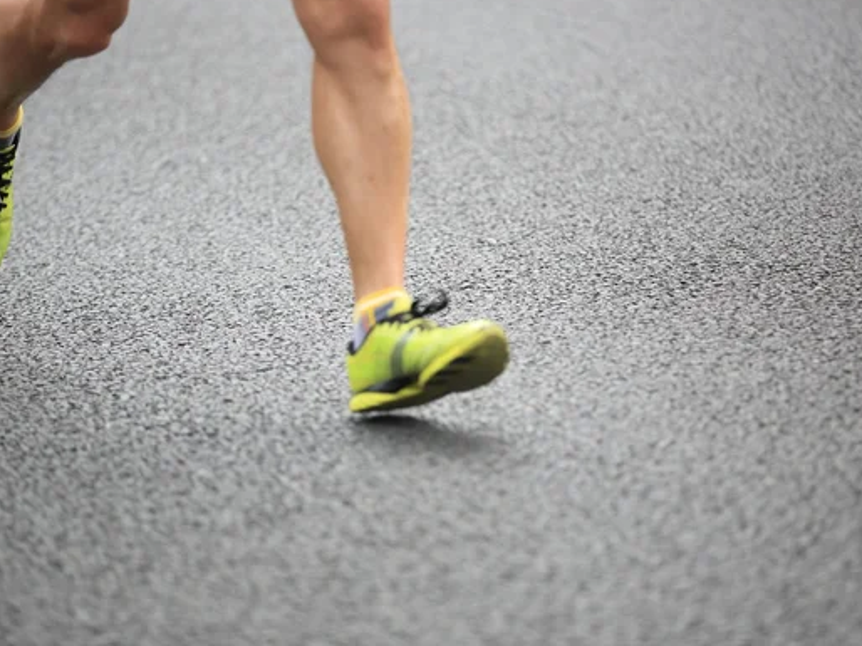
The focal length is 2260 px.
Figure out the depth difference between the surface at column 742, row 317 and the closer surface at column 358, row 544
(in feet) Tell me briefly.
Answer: 2.2ft, approximately.
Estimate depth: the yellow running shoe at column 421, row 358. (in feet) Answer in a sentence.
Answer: The depth is 9.9ft.
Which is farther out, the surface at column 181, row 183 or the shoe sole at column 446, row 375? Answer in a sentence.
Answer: The surface at column 181, row 183 is the farther one.
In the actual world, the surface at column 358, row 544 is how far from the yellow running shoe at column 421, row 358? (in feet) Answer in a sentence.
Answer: The distance is about 1.1ft.
